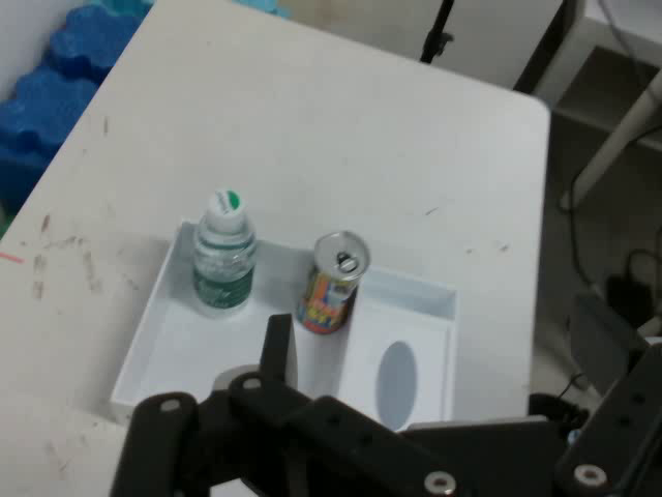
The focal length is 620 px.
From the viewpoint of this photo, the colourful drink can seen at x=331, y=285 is 58.7 cm away.
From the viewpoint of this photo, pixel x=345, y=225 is 76.6 cm away.
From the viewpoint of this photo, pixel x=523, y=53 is 143.9 cm away.
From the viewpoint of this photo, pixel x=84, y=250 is 68.7 cm away.
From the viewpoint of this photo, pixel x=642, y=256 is 191.9 cm away.
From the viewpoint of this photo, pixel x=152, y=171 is 75.5 cm away.
